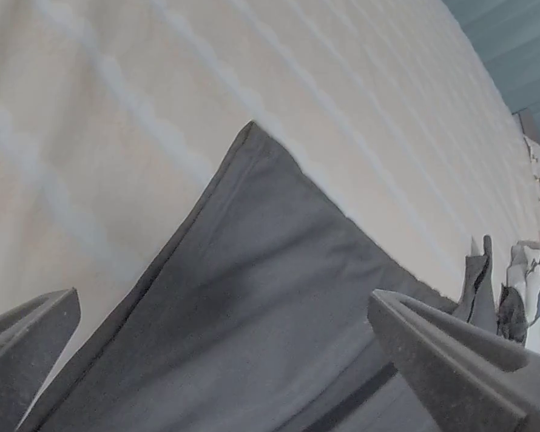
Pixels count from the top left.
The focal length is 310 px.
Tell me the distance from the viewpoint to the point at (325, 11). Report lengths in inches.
13.3 in.
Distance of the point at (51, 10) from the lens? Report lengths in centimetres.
14.0 cm.
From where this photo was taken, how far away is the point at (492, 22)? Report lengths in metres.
1.070 m.
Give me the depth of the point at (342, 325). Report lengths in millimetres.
257 mm.
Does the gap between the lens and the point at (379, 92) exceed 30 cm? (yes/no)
Yes.
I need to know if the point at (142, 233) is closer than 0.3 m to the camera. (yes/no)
Yes.
